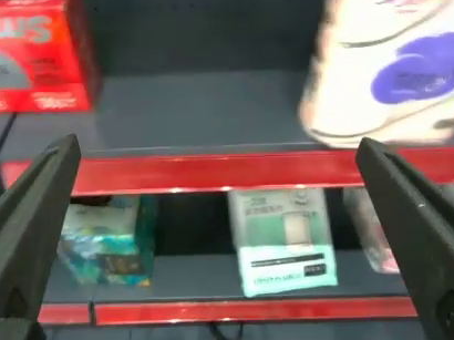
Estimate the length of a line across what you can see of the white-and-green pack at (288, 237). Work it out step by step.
Actual size ≈ 17.1 cm
Endpoints: (236, 244), (328, 232)
Size in pixels = √((328 − 236)² + (244 − 232)²) = 93 px
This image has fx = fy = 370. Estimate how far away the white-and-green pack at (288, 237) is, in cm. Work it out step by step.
Depth = focal length × actual size / size in pixels = 370 × 17.1 / 93 = 68.0 cm
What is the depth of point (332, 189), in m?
0.804
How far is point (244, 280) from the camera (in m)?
0.647
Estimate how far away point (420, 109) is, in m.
0.330
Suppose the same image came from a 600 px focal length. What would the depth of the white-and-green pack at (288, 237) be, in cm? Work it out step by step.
Depth = focal length × actual size / size in pixels = 600 × 17.1 / 93 = 110.3 cm
